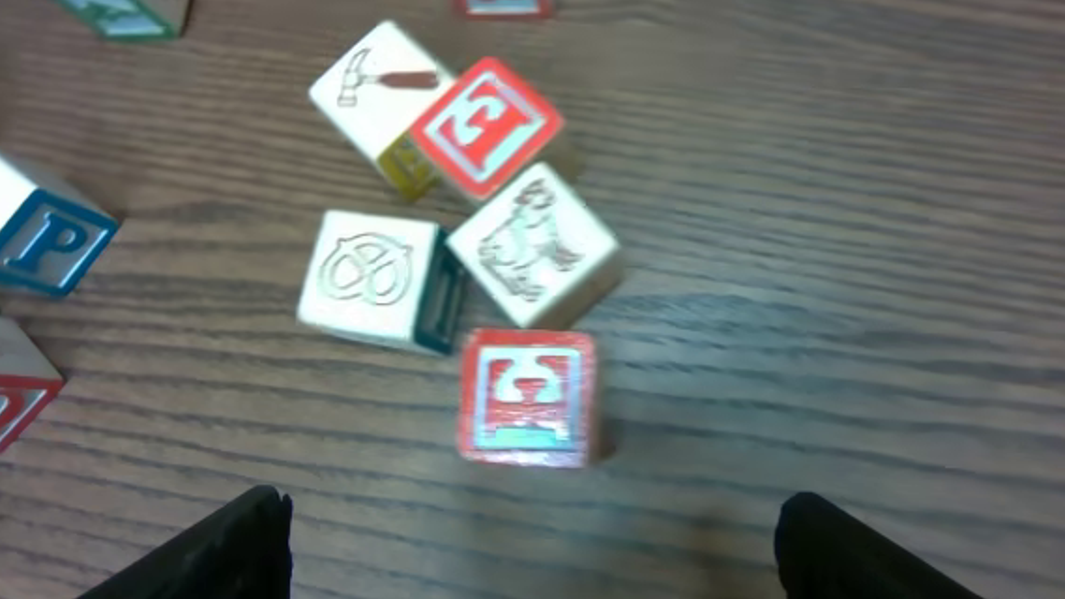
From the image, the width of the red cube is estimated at 3.1 cm.
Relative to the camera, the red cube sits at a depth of 13.4 cm.
